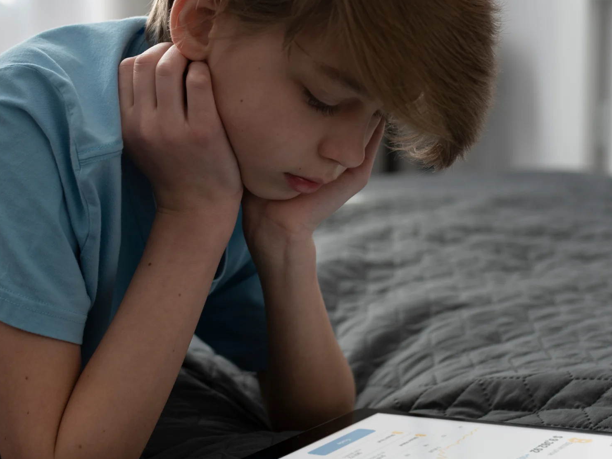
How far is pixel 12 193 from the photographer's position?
1.91ft

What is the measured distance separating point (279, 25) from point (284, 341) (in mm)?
299

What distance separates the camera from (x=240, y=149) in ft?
2.19

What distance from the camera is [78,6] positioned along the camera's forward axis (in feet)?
7.64

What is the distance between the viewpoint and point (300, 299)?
0.79m

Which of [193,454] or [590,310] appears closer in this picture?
[193,454]

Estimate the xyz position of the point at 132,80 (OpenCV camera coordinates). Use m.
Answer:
(-0.13, -0.11, 0.67)

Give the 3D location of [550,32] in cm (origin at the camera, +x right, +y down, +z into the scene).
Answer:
(70, -57, 269)

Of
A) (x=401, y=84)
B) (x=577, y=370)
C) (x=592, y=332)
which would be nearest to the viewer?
(x=401, y=84)

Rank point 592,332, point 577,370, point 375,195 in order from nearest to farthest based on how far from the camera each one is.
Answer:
point 577,370, point 592,332, point 375,195

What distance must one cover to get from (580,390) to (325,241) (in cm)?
64

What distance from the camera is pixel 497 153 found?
3044mm

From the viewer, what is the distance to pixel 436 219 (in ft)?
4.73

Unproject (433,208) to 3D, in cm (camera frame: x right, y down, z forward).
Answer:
(21, -4, 157)

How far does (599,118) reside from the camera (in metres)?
2.56

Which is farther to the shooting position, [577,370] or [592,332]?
[592,332]

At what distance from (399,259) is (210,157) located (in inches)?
24.1

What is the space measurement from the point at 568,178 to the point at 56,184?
57.7 inches

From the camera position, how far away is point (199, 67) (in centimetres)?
65

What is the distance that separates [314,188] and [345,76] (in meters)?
0.15

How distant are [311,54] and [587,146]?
2098 millimetres

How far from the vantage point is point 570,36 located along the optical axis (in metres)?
2.57

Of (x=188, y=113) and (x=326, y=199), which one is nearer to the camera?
(x=188, y=113)
